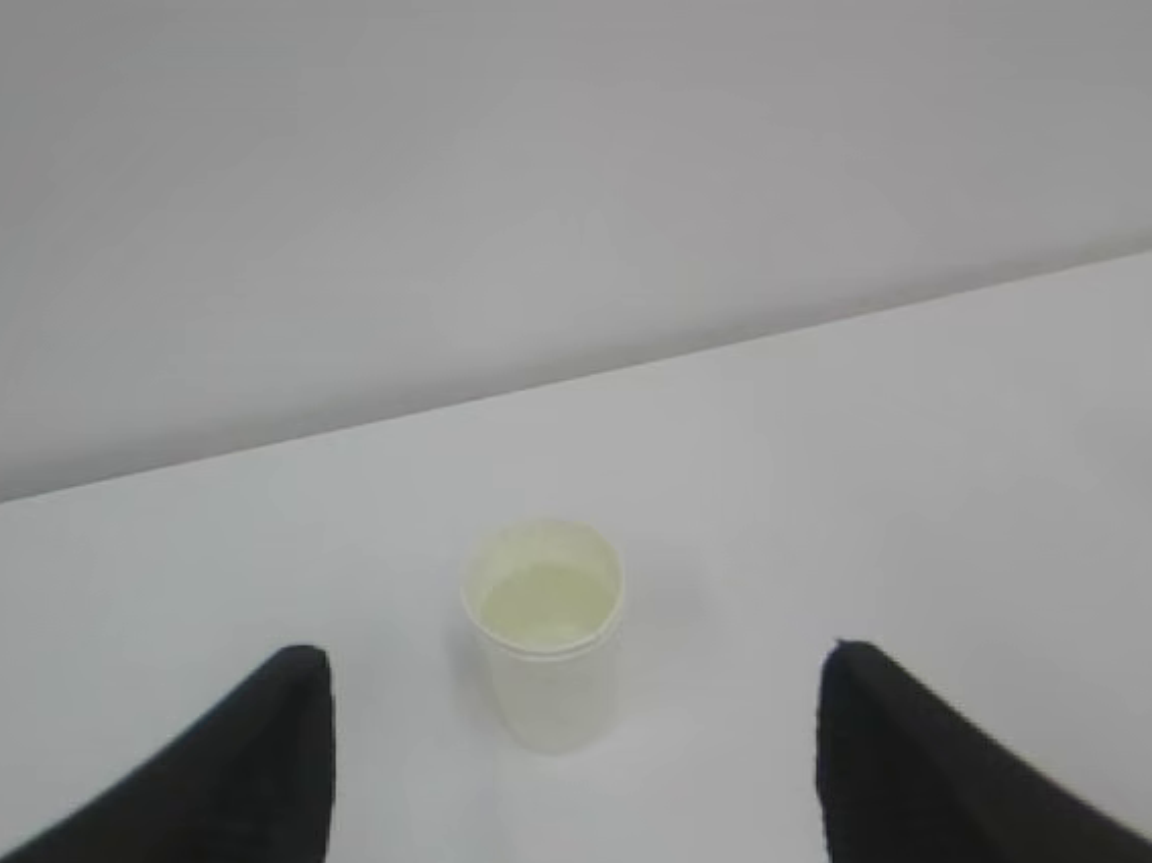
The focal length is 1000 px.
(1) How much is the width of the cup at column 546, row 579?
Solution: Around 5.4 centimeters across.
